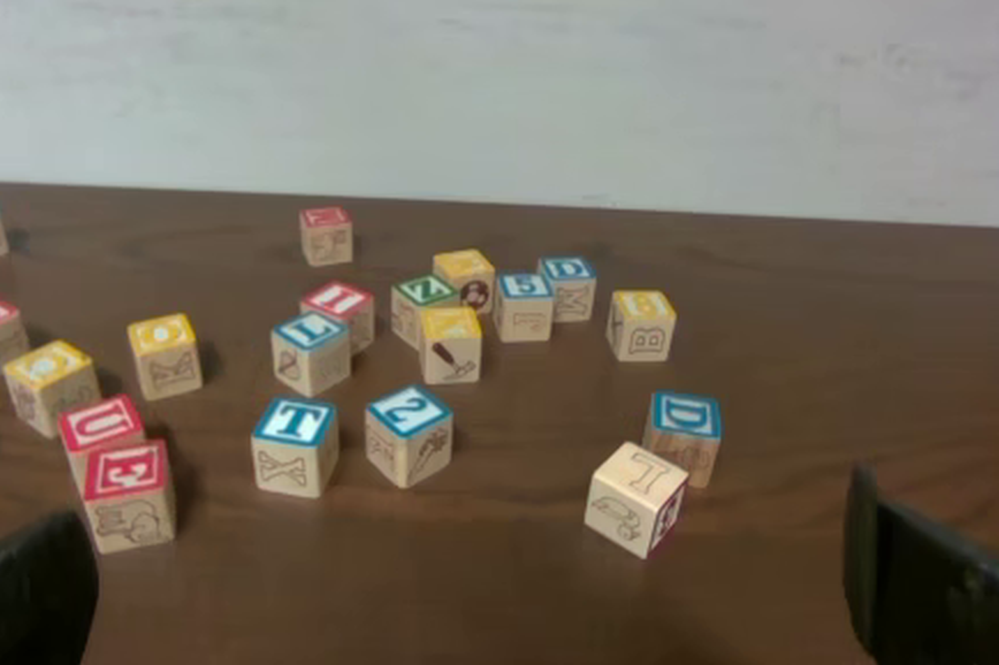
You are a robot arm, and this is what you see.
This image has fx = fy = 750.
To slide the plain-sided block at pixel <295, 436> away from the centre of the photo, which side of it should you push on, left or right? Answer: right
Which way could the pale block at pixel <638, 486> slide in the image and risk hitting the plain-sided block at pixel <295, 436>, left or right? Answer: left
